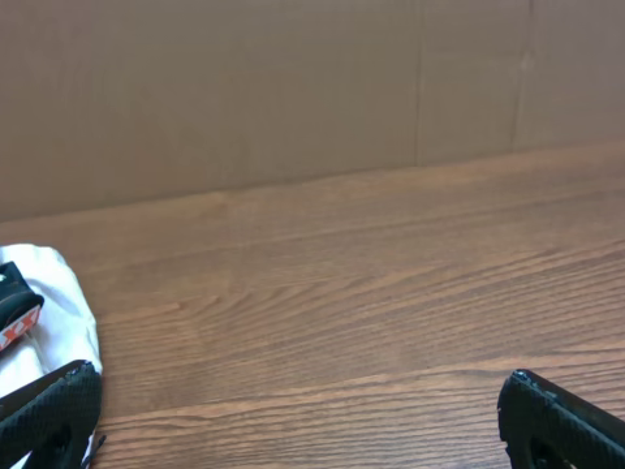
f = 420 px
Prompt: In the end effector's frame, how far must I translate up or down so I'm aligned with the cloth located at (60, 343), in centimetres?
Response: down 15.1

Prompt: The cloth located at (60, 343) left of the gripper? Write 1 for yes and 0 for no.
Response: 1

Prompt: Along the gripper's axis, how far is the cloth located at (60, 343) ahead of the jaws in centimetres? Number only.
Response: 19.0

